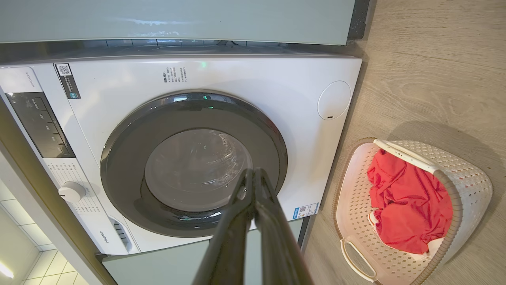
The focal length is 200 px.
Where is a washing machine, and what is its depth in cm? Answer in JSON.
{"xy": [148, 121], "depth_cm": 42.1}
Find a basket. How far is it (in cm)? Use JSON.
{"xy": [396, 269], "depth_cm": 39.8}
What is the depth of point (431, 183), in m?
0.360
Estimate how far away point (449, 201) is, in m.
0.324
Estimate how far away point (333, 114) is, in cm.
57.5
